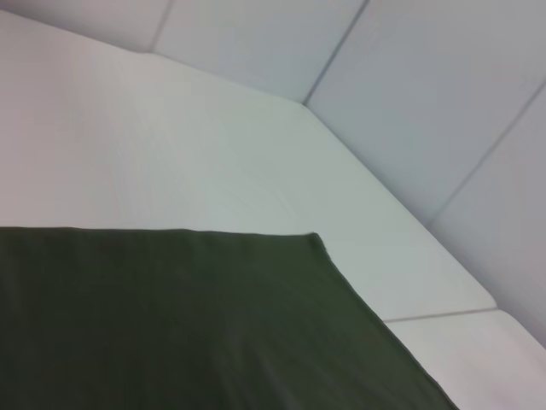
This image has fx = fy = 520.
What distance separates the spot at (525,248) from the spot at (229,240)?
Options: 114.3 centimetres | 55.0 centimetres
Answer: 55.0 centimetres
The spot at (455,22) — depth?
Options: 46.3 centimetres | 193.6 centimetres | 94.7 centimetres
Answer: 94.7 centimetres
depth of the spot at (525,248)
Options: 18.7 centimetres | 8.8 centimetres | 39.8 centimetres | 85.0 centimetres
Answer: 85.0 centimetres
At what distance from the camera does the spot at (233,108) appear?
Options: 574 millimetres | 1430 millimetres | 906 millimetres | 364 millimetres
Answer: 906 millimetres
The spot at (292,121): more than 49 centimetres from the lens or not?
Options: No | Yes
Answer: Yes
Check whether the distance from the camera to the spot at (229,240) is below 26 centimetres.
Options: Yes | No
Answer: No
